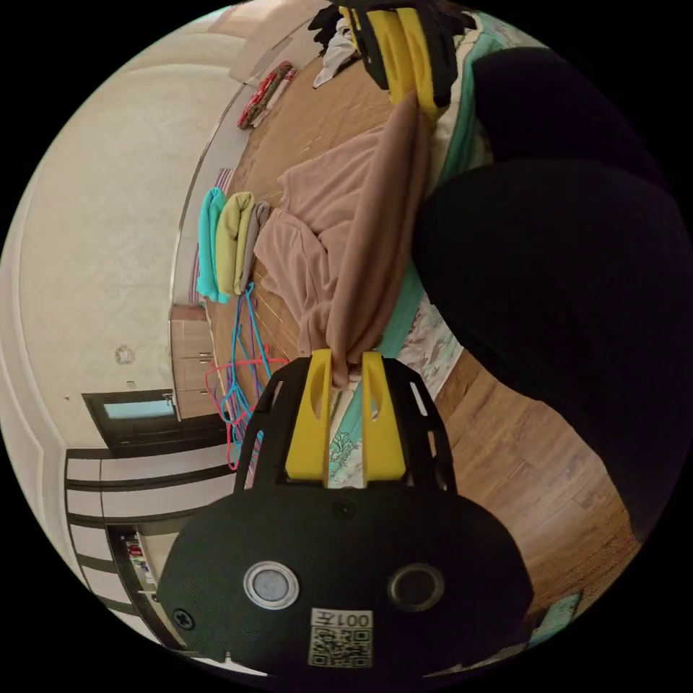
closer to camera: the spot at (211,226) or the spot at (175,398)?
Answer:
the spot at (211,226)
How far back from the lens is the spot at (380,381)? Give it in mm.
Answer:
approx. 97 mm
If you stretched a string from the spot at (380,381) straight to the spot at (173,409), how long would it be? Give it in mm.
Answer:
approx. 2757 mm
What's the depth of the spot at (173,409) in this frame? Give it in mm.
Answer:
approx. 1772 mm
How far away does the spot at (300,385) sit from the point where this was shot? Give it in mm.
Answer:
approx. 93 mm
